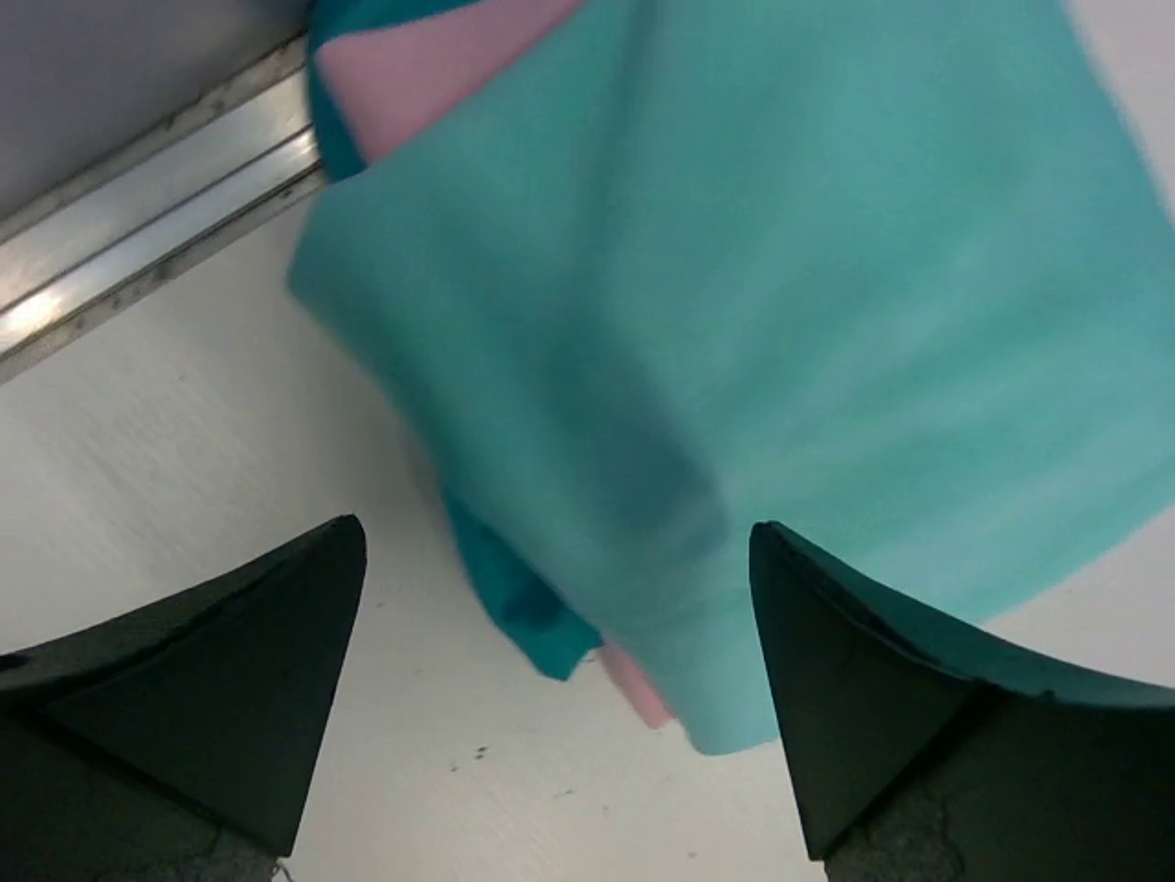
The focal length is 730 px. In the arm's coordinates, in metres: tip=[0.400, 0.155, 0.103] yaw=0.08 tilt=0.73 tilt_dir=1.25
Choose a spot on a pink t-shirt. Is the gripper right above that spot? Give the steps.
Pink t-shirt: pixel (419, 83)
Where the gripper would land: (516, 484)
Offset right in the picture ≈ -0.022 m
Offset up in the picture ≈ 0.093 m
Picture right, in the arm's axes = (cos(yaw), sin(yaw)) = (cos(0.08), sin(0.08)) = (0.997, 0.080)
Picture up, in the arm's axes = (-sin(yaw), cos(yaw)) = (-0.080, 0.997)
Move = offset right × picture right + offset up × picture up = -0.022 × (0.997, 0.080) + 0.093 × (-0.080, 0.997) = (-0.029, 0.091) m
Goal = tip + move = (0.400, 0.155) + (-0.029, 0.091) = (0.371, 0.246) m
Length of the move = √((-0.029)² + 0.091²) = 0.096 m
Lined up (within 0.02 m)? 0.096 ≥ 0.02, so no
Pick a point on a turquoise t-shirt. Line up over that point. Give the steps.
Turquoise t-shirt: pixel (516, 614)
Where the gripper would land: (516, 484)
Offset right in the picture ≈ 0.006 m
Offset up in the picture ≈ -0.050 m
Picture right, in the arm's axes = (cos(yaw), sin(yaw)) = (cos(0.08), sin(0.08)) = (0.997, 0.080)
Picture up, in the arm's axes = (-sin(yaw), cos(yaw)) = (-0.080, 0.997)
Move = offset right × picture right + offset up × picture up = 0.006 × (0.997, 0.080) + (-0.050) × (-0.080, 0.997) = (0.010, -0.049) m
Goal = tip + move = (0.400, 0.155) + (0.010, -0.049) = (0.410, 0.106) m
Length of the move = √(0.010² + (-0.049)²) = 0.050 m
Already lined up (within 0.02 m)? 0.050 ≥ 0.02, so no
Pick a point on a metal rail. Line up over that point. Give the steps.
Metal rail: pixel (147, 203)
Where the gripper would land: (516, 484)
Offset right in the picture ≈ -0.089 m
Offset up in the picture ≈ 0.071 m
Picture right, in the arm's axes = (cos(yaw), sin(yaw)) = (cos(0.08), sin(0.08)) = (0.997, 0.080)
Picture up, in the arm's axes = (-sin(yaw), cos(yaw)) = (-0.080, 0.997)
Move = offset right × picture right + offset up × picture up = -0.089 × (0.997, 0.080) + 0.071 × (-0.080, 0.997) = (-0.094, 0.064) m
Goal = tip + move = (0.400, 0.155) + (-0.094, 0.064) = (0.306, 0.219) m
Length of the move = √((-0.094)² + 0.064²) = 0.114 m
Already lined up (within 0.02 m)? 0.114 ≥ 0.02, so no
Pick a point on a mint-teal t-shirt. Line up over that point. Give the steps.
Mint-teal t-shirt: pixel (806, 293)
Where the gripper would land: (516, 484)
Offset right in the picture ≈ 0.073 m
Offset up in the picture ≈ 0.048 m
Picture right, in the arm's axes = (cos(yaw), sin(yaw)) = (cos(0.08), sin(0.08)) = (0.997, 0.080)
Picture up, in the arm's axes = (-sin(yaw), cos(yaw)) = (-0.080, 0.997)
Move = offset right × picture right + offset up × picture up = 0.073 × (0.997, 0.080) + 0.048 × (-0.080, 0.997) = (0.069, 0.054) m
Goal = tip + move = (0.400, 0.155) + (0.069, 0.054) = (0.469, 0.209) m
Length of the move = √(0.069² + 0.054²) = 0.088 m
Already lined up (within 0.02 m)? 0.088 ≥ 0.02, so no
